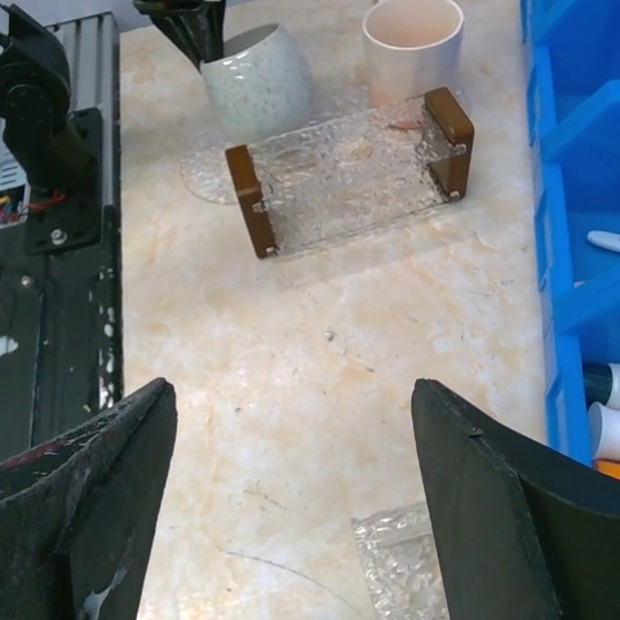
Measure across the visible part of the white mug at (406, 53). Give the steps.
True span: about 8.0 cm
Edge pixels: (366, 53), (459, 53)
Span in the image = 459 - 366 = 93 px
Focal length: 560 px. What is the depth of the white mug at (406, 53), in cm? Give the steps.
Distance from the camera = focal length * true span / span in the image = 560 * 8.0 / 93 = 48.2 cm
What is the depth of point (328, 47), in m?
0.64
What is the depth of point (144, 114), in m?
0.61
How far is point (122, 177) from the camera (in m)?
0.56
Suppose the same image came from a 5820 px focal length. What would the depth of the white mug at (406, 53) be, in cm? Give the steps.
Distance from the camera = focal length * true span / span in the image = 5820 * 8.0 / 93 = 500.6 cm
